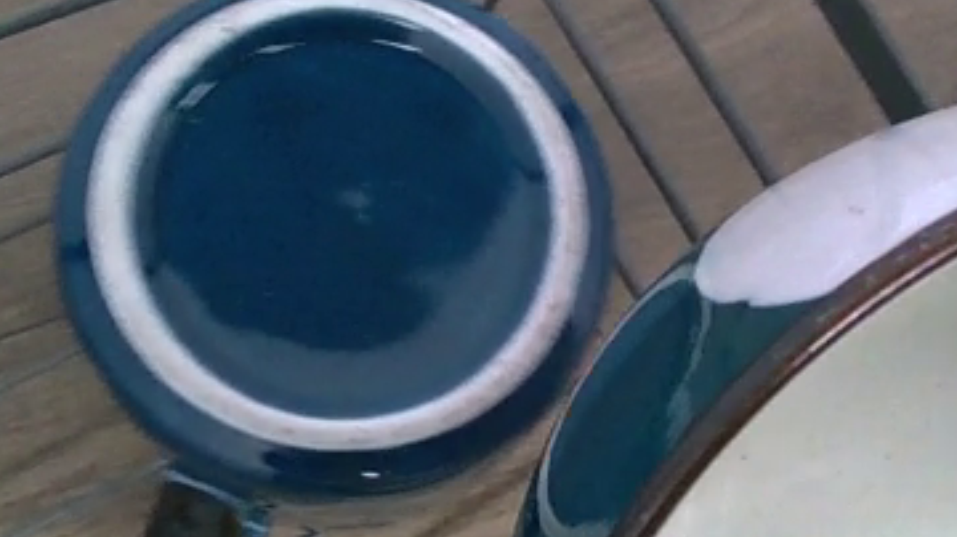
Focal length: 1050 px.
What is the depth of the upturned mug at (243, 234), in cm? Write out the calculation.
Actual size ≈ 7.6 cm
Endpoints: (119, 59), (424, 488)
Apparent size = sqrt((424 - 119)^2 + (488 - 59)^2) = 526 px
Depth = focal length * actual size / apparent size = 1050 * 7.6 / 526 = 15.2 cm
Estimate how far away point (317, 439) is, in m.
0.14
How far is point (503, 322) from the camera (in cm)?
15.0
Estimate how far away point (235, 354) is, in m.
0.14
